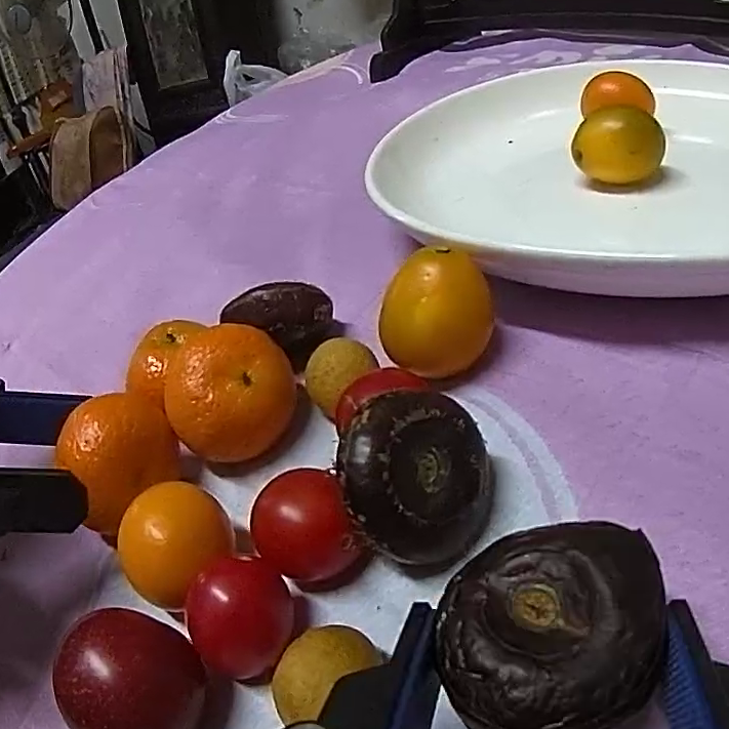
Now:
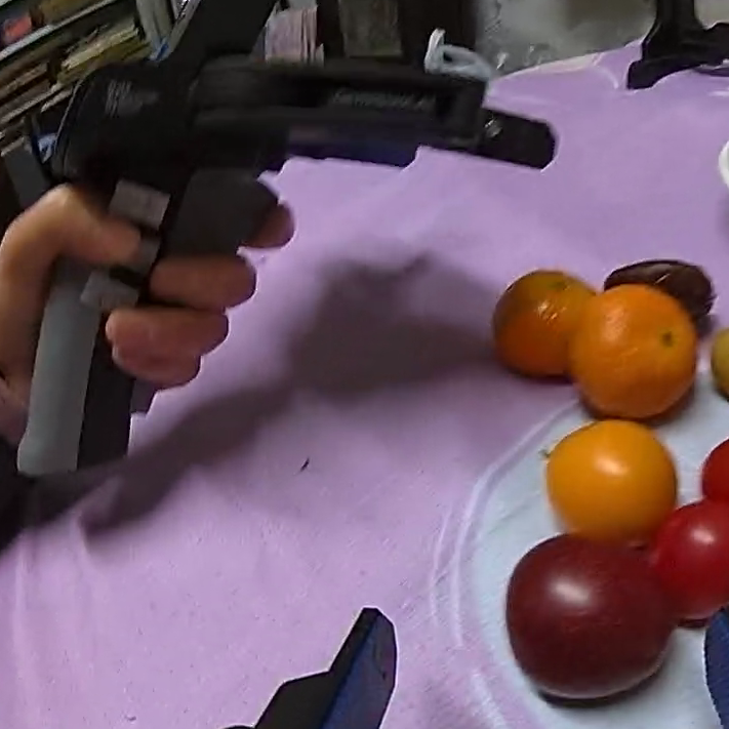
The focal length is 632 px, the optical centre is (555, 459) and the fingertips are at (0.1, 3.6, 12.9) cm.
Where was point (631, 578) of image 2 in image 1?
[149, 648]
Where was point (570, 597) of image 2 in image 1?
[96, 674]
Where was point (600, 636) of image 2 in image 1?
[125, 708]
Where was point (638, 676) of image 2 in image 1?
out of view
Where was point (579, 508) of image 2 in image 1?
[140, 577]
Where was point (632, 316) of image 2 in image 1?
[210, 360]
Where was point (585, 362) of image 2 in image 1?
[174, 417]
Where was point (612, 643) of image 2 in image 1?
[138, 714]
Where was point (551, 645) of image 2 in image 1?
[88, 719]
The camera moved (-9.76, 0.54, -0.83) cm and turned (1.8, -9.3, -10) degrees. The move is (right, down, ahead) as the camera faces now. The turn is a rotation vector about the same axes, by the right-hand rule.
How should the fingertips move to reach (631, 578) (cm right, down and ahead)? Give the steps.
Match in image 1: (149, 648)
Lens distortion: too large to triangulate
Depth ~ 13.4 cm
Right of the camera = (x - centre x) * depth / focal length = (631 - 555) * 13.4 / 632 = 1.6 cm
Down from the camera = (y - centre y) * depth / focal length = (578 - 459) * 13.4 / 632 = 2.5 cm
From the fingertips = (right, down, depth) - fingertips = (1.6, 2.5, 13.4) - (0.1, 3.6, 12.9) = (1.5, -1.1, 0.5) cm
Between the fingers? maybe
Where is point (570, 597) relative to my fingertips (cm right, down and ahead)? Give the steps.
Match in image 1: (96, 674)
Lens distortion: too large to triangulate
Depth ~ 13.1 cm
Right of the camera = (x - centre x) * depth / focal length = (570 - 555) * 13.1 / 632 = 0.3 cm
Down from the camera = (y - centre y) * depth / focal length = (597 - 459) * 13.1 / 632 = 2.9 cm
From the fingertips = (right, down, depth) - fingertips = (0.3, 2.9, 13.1) - (0.1, 3.6, 12.9) = (0.2, -0.7, 0.2) cm
Between the fingers? yes
